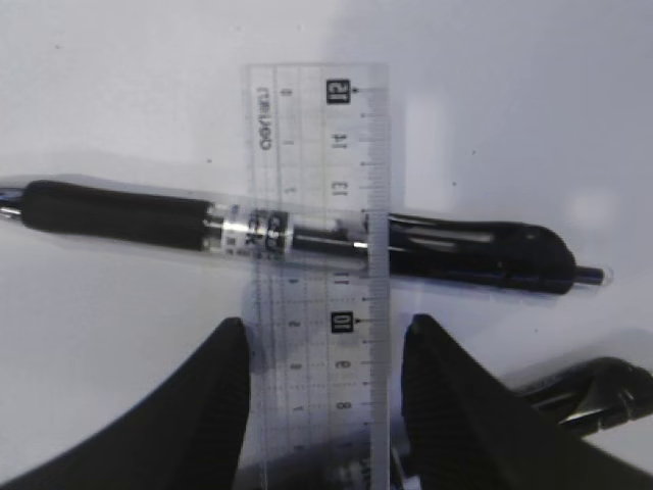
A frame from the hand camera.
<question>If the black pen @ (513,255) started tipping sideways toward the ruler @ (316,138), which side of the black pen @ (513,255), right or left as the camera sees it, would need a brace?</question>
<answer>Left.</answer>
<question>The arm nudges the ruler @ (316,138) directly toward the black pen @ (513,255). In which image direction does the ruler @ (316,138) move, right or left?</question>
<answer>Right.</answer>
